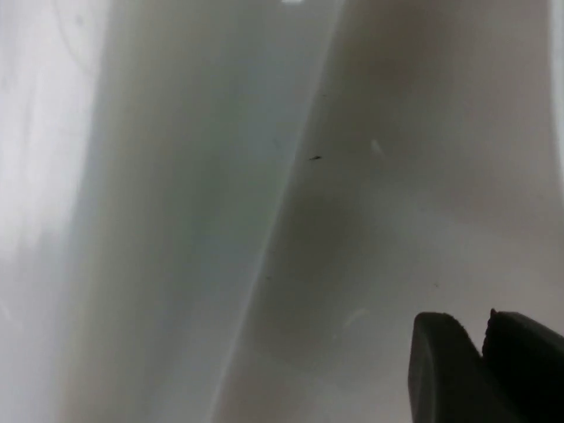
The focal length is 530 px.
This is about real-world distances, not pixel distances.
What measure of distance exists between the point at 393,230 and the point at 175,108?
98 millimetres

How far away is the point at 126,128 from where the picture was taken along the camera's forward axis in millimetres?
217

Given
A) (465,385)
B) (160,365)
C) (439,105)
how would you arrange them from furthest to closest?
(160,365)
(439,105)
(465,385)

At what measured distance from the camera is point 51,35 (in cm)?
21.3

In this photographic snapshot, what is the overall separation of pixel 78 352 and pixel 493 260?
18.9 cm

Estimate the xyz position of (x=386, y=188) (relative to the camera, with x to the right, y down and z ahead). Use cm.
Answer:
(4.0, -0.9, 20.5)

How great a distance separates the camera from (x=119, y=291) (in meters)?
0.237

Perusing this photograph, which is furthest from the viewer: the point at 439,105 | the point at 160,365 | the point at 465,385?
the point at 160,365

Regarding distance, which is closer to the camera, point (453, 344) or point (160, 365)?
point (453, 344)

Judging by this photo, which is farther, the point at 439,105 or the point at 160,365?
the point at 160,365

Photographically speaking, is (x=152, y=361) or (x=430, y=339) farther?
(x=152, y=361)

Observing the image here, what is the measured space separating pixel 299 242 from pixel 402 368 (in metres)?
0.067

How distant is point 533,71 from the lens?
18.9cm

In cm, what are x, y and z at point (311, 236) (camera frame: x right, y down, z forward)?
(1.2, 1.0, 21.3)

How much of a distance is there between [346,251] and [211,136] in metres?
0.070

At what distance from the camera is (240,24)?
0.646 ft

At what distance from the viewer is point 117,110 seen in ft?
0.706

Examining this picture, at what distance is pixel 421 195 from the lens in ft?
0.666

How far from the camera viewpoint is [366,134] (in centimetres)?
20.2

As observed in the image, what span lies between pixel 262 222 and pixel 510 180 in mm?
94

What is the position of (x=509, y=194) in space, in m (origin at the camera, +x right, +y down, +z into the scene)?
(0.083, -0.006, 0.198)

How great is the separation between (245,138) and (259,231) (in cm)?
3.8

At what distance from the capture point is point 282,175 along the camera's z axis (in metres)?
0.208
